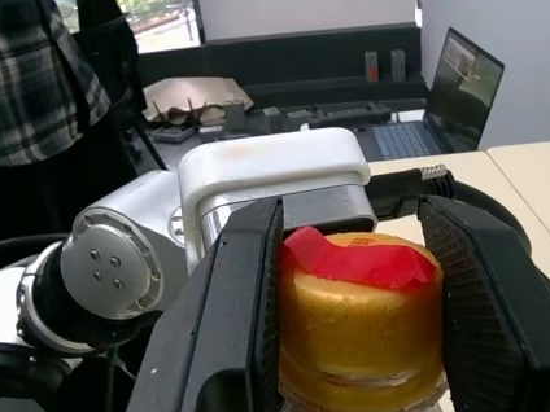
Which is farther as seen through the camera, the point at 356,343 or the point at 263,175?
the point at 263,175

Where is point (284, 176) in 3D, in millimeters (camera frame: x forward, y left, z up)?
(124, -3, 7)

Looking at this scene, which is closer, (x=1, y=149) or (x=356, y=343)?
(x=356, y=343)

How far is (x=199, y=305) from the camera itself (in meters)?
0.068

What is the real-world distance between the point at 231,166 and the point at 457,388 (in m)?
0.070

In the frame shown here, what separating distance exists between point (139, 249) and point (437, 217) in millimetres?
181

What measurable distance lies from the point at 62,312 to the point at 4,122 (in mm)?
565

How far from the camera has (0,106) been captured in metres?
0.737

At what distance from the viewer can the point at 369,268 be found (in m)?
0.084

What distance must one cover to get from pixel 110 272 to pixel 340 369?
19.7cm

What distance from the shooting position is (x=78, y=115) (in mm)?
842

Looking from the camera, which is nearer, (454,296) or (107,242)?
(454,296)

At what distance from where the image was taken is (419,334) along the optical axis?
0.081 m

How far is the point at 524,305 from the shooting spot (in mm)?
64

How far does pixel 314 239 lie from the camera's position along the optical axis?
0.092m

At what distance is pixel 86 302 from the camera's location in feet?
0.902

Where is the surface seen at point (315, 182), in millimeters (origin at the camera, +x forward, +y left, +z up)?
(125, -11, 6)

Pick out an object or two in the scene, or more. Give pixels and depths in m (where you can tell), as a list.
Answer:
- yellow cap (357, 320): 0.079 m
- laptop (462, 87)
